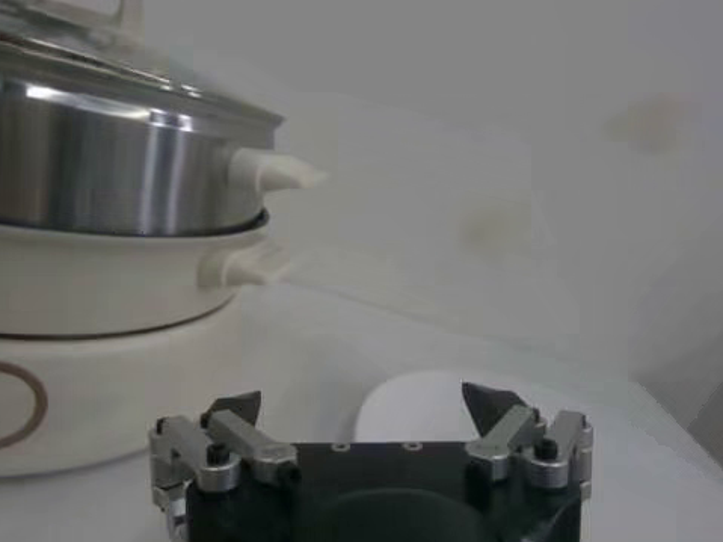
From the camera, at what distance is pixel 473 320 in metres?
0.69

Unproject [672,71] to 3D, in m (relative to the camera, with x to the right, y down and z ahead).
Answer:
(0.360, -0.231, 0.593)

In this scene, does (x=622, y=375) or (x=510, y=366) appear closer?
(x=510, y=366)

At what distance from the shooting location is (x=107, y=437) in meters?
0.28

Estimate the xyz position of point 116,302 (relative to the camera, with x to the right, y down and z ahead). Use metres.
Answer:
(-0.126, 0.016, 0.253)

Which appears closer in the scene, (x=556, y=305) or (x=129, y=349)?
(x=129, y=349)

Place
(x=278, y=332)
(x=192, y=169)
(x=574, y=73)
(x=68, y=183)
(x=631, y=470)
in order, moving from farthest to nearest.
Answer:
(x=574, y=73) → (x=278, y=332) → (x=631, y=470) → (x=192, y=169) → (x=68, y=183)

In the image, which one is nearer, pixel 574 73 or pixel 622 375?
pixel 574 73

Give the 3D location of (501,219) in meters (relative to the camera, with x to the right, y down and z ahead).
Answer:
(0.181, -0.066, 0.654)

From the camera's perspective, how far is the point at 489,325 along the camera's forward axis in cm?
68.9

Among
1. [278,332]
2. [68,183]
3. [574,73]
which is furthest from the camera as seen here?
[574,73]

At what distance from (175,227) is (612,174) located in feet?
1.82

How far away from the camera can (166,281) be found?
0.879ft

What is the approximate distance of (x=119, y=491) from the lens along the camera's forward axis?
0.926 ft

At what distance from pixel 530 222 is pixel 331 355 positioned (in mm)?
319

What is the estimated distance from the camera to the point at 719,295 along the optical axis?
25.49 inches

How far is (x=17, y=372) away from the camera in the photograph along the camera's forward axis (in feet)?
0.77

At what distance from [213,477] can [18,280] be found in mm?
153

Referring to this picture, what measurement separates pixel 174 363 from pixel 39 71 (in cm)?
16.7

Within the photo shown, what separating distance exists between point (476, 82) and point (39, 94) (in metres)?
0.52

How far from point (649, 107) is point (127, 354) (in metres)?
0.62

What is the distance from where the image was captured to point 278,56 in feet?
2.09

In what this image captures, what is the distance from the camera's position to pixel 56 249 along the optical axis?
8.82 inches
